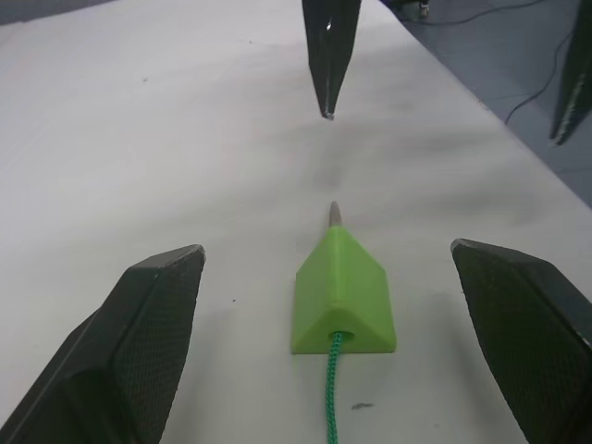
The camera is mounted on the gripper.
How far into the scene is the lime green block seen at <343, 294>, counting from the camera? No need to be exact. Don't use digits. Ten centimetres.
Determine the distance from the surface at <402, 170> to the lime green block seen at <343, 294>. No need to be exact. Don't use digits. Nine centimetres.
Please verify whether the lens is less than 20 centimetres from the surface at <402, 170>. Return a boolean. True
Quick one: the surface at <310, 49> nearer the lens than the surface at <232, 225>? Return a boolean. True
